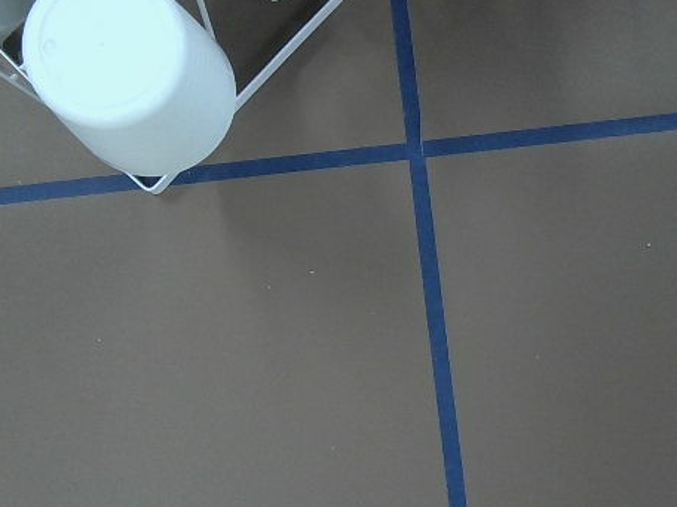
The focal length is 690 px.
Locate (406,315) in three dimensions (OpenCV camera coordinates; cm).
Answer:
(3.8, 3.5, 39.5)

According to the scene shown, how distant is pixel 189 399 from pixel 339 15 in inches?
9.39

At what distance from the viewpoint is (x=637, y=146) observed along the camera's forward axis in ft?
1.310

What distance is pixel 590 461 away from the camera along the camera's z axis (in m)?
0.391

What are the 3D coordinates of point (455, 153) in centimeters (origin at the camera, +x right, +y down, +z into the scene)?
(6.7, -5.8, 39.9)

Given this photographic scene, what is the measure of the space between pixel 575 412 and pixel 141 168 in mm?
270

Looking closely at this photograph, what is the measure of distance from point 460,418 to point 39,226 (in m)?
0.265

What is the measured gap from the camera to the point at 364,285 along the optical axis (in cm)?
39.5

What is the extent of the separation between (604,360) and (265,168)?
22.3 centimetres

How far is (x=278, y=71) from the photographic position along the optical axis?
0.401 metres

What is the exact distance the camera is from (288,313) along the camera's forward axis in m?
0.394

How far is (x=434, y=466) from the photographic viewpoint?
15.38 inches

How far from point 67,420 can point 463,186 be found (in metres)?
0.263

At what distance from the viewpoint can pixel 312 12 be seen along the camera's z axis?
40.1cm

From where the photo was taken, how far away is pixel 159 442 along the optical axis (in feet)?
1.282

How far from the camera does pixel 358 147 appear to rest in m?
0.399

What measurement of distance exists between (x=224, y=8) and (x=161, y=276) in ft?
0.527

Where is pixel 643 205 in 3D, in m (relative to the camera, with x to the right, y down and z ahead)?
(0.175, -0.028, 0.398)
